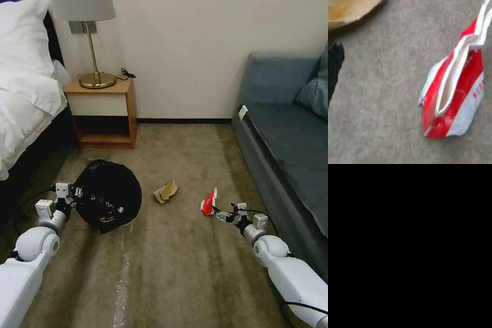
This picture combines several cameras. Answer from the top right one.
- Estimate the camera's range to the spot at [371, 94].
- about 13.5 inches
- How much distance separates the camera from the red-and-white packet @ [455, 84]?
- about 8.9 inches
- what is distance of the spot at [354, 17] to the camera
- about 15.8 inches
